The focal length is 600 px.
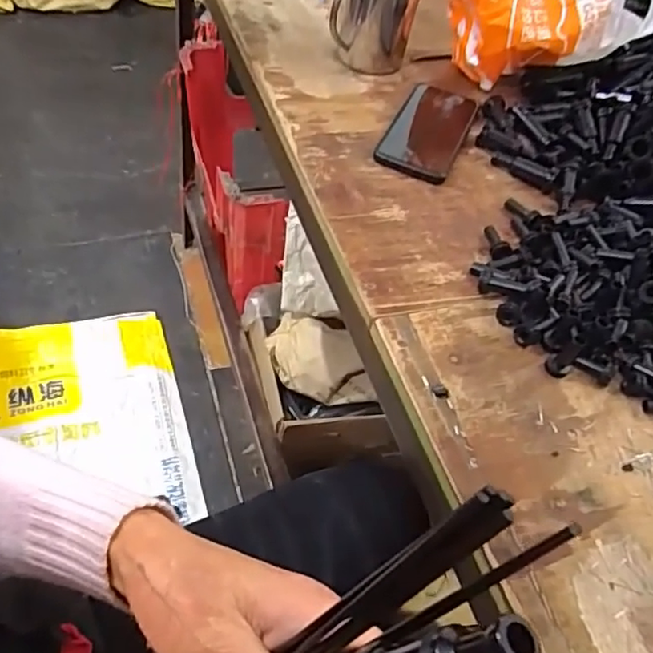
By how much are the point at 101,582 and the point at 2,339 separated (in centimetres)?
110.2

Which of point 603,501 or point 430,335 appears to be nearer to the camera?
point 603,501

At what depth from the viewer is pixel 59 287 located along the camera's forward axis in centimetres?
134.1

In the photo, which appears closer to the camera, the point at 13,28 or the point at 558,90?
the point at 558,90

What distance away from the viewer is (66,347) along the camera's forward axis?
1212mm

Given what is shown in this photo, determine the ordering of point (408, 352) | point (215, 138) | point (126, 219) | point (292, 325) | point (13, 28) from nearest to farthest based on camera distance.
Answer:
1. point (408, 352)
2. point (292, 325)
3. point (215, 138)
4. point (126, 219)
5. point (13, 28)

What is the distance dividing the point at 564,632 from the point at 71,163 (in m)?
1.64

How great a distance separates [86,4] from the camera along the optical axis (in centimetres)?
200.6

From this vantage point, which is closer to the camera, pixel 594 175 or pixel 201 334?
pixel 594 175

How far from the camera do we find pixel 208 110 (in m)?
1.17

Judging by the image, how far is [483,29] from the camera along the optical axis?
632 millimetres

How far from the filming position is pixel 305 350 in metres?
1.01

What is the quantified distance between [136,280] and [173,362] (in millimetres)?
237

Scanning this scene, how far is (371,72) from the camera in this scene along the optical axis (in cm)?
70.4

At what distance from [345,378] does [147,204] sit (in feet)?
2.56

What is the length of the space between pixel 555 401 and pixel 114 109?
1.64 metres

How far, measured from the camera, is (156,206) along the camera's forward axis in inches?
58.66

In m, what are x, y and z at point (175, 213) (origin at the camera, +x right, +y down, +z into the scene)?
(-0.374, -0.277, 1.471)

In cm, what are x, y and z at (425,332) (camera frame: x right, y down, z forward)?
(7.6, 0.6, 47.1)

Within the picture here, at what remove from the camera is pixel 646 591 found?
14.66 inches

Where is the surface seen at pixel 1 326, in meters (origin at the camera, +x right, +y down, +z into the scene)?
(-0.707, 0.001, 1.261)

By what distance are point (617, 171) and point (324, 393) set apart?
0.56 metres

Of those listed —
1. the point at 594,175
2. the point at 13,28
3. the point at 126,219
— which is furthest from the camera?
the point at 13,28
